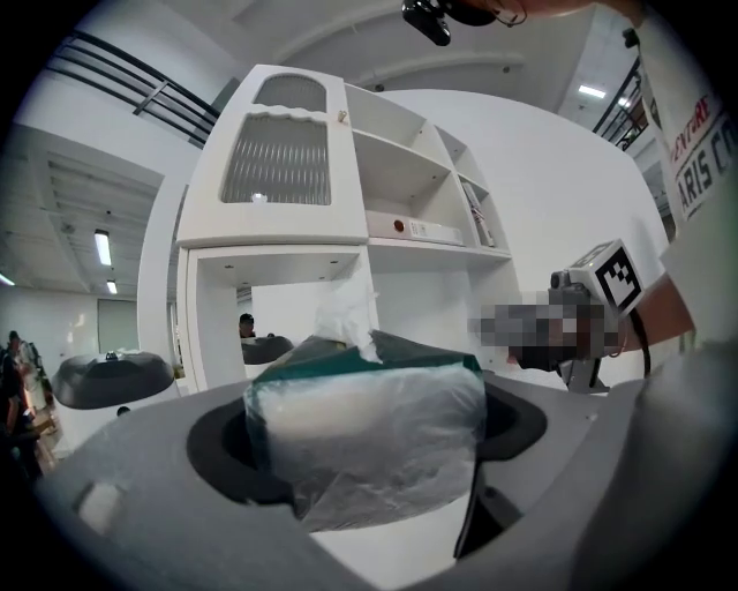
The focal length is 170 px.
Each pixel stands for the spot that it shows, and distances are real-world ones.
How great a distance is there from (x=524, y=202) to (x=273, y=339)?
142.3 cm

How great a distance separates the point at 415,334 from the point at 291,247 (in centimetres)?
85.9

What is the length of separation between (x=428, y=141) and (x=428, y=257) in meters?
0.55

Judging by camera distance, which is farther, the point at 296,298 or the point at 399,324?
the point at 296,298

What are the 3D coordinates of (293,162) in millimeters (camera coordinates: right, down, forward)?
(-140, -236, 256)

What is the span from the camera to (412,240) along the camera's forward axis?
362 mm

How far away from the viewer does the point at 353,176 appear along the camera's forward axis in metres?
0.30

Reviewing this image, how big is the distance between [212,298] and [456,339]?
0.98 m

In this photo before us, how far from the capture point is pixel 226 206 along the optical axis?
7.63 inches

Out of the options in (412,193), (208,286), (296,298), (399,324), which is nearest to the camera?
(208,286)

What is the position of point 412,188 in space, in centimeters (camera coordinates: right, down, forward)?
(16.0, -40.3, 60.5)

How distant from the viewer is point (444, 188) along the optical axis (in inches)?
21.74

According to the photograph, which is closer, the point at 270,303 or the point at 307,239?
the point at 307,239

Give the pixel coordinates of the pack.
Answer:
(369, 434)

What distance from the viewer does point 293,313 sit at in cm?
123.7

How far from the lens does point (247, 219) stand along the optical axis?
207 mm

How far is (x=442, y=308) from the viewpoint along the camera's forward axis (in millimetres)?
892

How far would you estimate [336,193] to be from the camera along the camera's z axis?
10.90 inches
